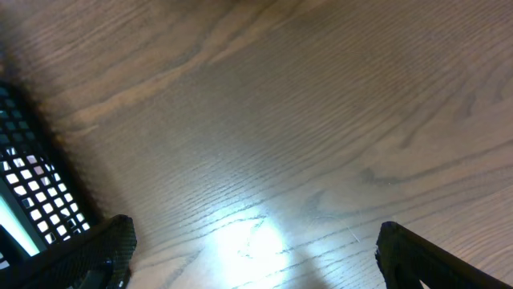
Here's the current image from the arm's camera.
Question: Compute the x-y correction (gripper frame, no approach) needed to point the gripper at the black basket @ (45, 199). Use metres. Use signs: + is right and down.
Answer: (-0.198, 0.078)

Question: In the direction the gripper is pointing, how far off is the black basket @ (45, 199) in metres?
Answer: 0.126

